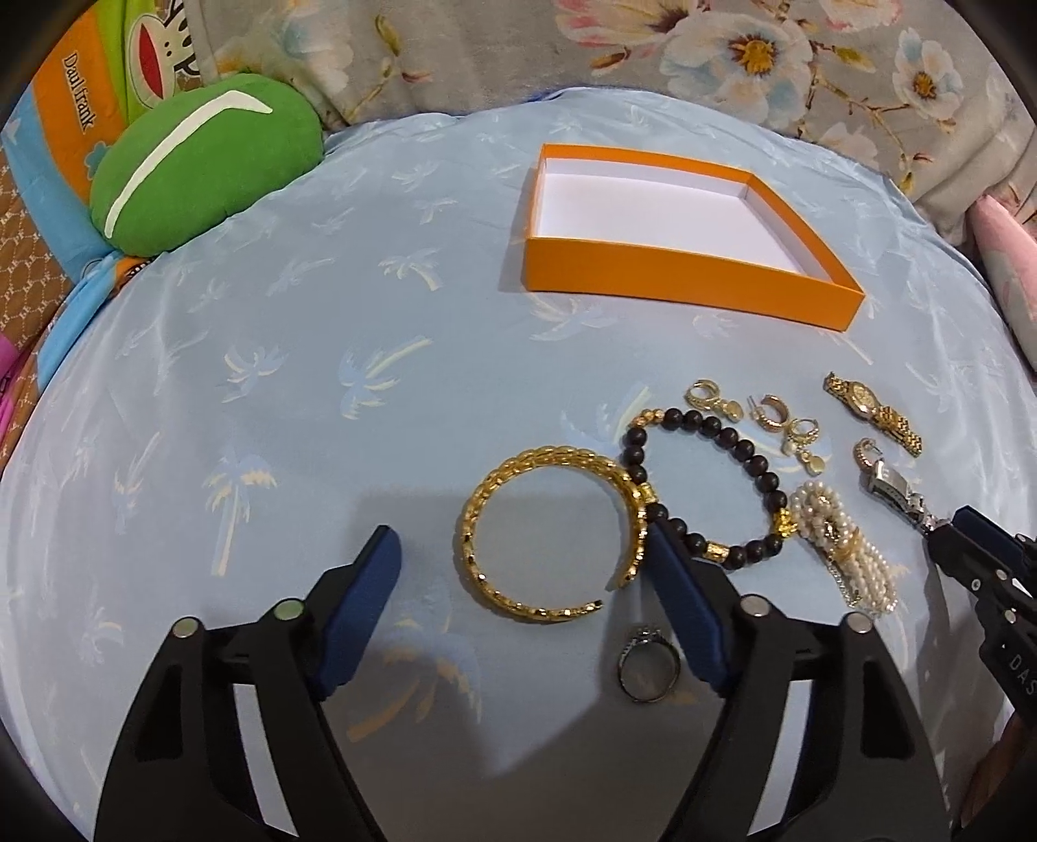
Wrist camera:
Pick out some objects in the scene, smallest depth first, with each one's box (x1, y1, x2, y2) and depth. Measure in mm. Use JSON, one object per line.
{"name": "silver ring", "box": [617, 627, 681, 703], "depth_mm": 101}
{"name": "black bead bracelet", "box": [622, 407, 787, 571], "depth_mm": 128}
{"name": "gold earring", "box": [782, 418, 826, 476], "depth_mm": 142}
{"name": "gold earring", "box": [748, 394, 790, 433], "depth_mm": 147}
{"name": "gold earring", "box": [684, 380, 744, 423], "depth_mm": 150}
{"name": "orange box", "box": [524, 144, 865, 331], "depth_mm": 255}

